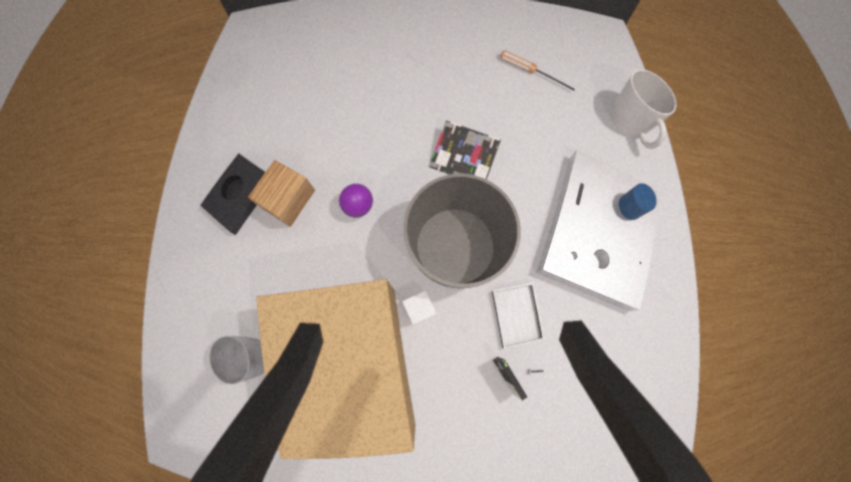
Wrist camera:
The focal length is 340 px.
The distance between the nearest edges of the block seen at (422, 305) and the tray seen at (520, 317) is 7.2 centimetres.
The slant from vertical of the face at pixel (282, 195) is 90°.
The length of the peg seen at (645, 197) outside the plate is 3.9 centimetres.
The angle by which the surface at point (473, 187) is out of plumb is 5°.
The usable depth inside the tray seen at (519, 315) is 0.8 centimetres.
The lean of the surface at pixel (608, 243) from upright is 90°.
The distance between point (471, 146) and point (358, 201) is 16.6 centimetres.
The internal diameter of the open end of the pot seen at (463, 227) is 11.3 centimetres.
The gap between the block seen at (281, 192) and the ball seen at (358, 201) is 4.4 centimetres.
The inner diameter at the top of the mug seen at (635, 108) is 8.0 centimetres.
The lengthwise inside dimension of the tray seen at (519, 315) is 6.7 centimetres.
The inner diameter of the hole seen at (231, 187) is 3.7 centimetres.
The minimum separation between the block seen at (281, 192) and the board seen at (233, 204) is 0.8 centimetres.
